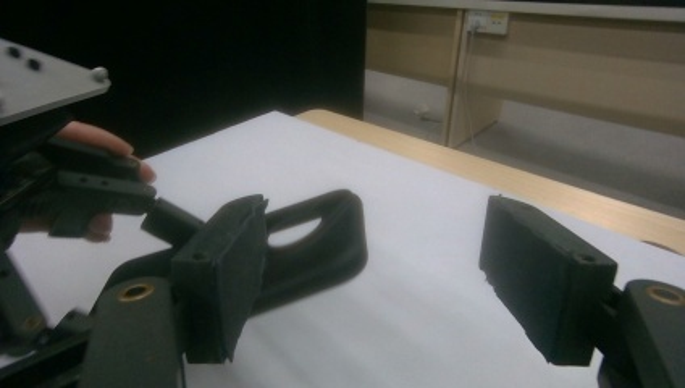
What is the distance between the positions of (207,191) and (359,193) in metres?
0.177

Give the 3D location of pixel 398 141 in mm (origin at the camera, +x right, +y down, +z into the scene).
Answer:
(86, -81, 540)

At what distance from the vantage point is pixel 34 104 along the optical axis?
14.0 cm

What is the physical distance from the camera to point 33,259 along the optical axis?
322mm

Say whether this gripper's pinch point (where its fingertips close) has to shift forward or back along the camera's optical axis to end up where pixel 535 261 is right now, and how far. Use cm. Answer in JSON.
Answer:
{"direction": "back", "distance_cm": 3.4}

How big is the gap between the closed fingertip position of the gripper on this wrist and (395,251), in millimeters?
211

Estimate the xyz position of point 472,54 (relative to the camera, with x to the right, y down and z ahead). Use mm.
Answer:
(568, -612, 1527)

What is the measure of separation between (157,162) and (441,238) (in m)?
0.383

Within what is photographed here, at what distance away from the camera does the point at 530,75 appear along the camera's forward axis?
1.420m

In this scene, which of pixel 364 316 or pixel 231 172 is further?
pixel 231 172

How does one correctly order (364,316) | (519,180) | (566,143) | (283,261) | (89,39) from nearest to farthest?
(283,261) → (364,316) → (519,180) → (89,39) → (566,143)

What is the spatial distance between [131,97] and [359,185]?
3.291 feet

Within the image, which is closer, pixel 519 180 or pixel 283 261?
pixel 283 261

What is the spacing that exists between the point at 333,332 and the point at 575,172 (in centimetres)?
177.4

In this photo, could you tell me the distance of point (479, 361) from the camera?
0.225m

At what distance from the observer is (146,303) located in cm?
6.0

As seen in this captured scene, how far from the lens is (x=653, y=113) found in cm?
123.5

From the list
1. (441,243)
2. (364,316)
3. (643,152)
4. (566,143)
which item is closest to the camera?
(364,316)

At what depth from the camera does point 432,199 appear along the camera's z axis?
0.379 meters

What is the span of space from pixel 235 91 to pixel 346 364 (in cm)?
133.2

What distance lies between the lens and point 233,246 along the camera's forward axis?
7.4 cm

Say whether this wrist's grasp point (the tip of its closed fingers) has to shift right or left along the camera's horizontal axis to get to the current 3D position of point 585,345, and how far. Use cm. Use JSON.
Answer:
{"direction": "right", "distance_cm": 4.1}

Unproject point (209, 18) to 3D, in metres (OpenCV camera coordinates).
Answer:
(-0.457, -0.603, 1.199)

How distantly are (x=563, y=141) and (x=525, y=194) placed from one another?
5.668ft

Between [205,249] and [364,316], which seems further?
[364,316]

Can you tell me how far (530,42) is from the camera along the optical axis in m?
1.359

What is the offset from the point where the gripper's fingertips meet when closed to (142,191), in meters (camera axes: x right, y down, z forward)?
(-0.127, -0.008, 0.095)
